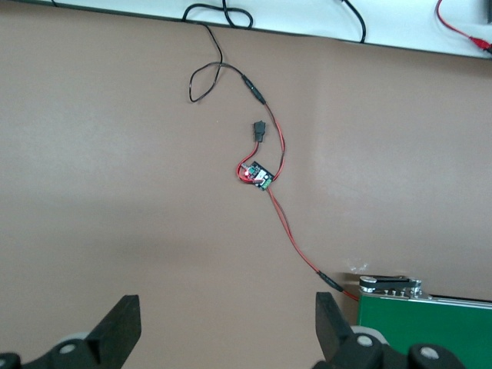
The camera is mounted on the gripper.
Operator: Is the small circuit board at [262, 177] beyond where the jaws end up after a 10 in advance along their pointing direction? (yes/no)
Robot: yes
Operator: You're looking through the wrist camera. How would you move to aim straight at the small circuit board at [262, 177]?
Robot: Translate 1.4 in to the right and 1.9 in up.
